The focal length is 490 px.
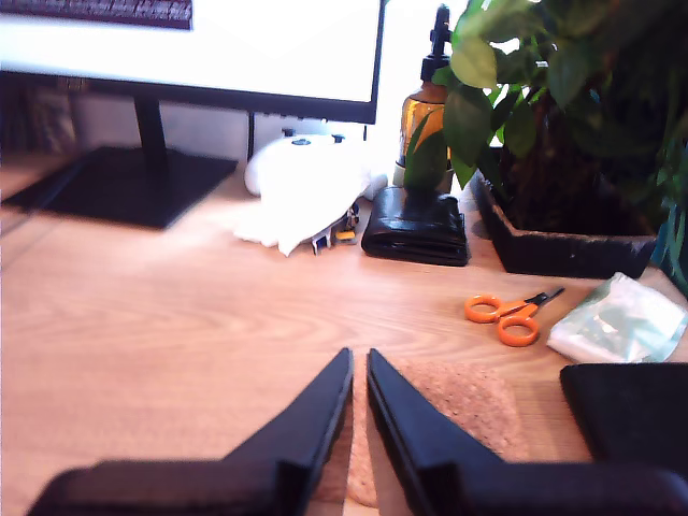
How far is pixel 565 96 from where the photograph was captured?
0.34m

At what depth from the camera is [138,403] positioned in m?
0.29

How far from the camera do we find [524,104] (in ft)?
1.29

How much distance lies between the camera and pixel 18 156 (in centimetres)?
60.7

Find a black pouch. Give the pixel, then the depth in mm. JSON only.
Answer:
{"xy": [416, 228], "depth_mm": 439}

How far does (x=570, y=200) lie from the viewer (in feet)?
1.54

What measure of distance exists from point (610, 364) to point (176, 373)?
26.6 cm

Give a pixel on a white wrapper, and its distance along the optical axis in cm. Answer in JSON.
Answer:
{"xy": [301, 199], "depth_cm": 45.7}

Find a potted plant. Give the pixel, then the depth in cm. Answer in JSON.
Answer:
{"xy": [559, 140], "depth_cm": 43.4}

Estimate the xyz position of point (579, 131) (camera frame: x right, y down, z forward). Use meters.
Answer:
(0.179, -0.099, 0.383)

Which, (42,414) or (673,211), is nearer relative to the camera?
(42,414)

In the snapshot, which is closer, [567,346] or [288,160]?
[567,346]

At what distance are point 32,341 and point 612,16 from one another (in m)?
0.44

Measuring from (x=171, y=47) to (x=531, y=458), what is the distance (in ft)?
1.35

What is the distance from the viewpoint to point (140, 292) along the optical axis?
380mm

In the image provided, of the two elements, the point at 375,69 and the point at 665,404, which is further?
the point at 375,69

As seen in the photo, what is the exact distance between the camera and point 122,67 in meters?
0.44

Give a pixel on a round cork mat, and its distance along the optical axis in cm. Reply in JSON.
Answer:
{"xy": [463, 400], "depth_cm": 29.1}

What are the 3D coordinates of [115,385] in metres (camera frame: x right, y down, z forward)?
(-0.143, 0.078, 0.299)

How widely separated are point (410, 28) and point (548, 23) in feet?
0.62

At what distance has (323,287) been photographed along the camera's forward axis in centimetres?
39.9
